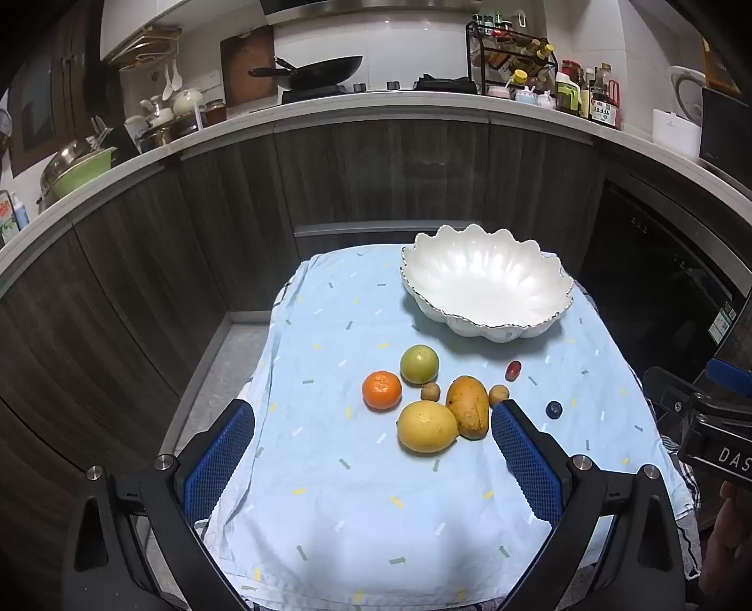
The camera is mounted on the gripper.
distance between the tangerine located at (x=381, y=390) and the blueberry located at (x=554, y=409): 21.2 centimeters
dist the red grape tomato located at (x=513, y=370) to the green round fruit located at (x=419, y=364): 12.8 centimeters
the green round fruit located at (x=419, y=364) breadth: 4.8 centimeters
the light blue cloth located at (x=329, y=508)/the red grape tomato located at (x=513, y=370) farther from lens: The red grape tomato
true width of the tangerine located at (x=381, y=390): 4.6 centimeters
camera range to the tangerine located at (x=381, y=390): 31.0 centimeters
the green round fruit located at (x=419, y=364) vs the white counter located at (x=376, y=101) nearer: The green round fruit
